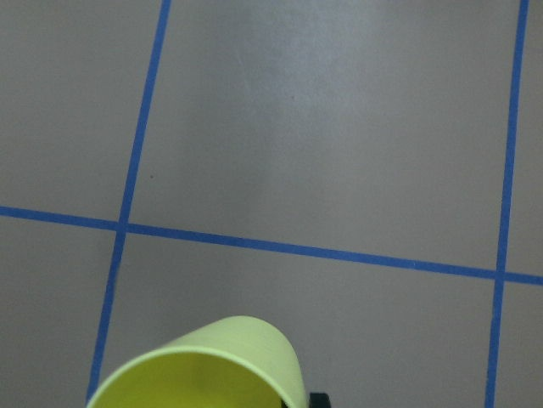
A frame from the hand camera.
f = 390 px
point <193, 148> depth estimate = 42 cm.
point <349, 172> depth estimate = 42 cm.
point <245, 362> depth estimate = 13 cm.
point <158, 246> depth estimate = 41 cm.
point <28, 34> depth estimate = 43 cm.
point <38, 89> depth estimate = 42 cm.
